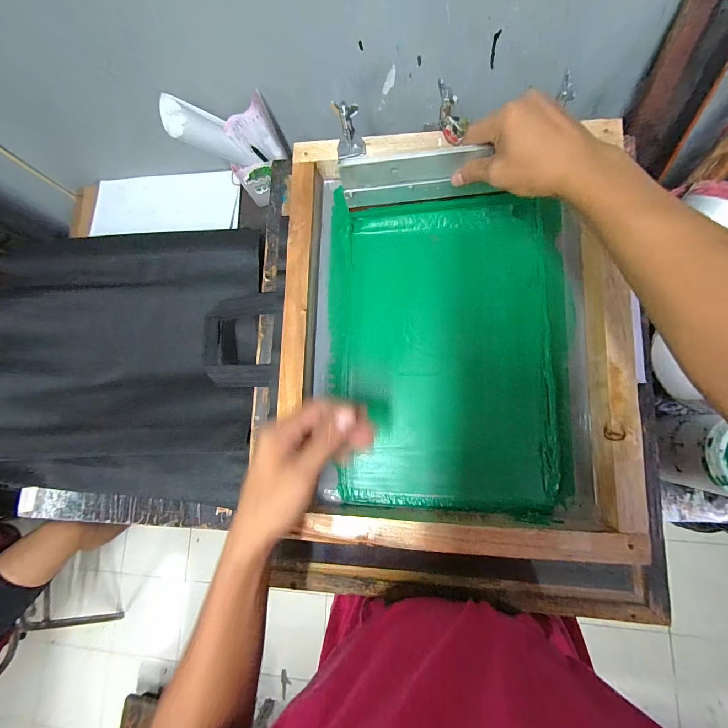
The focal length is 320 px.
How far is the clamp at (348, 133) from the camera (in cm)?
40.9
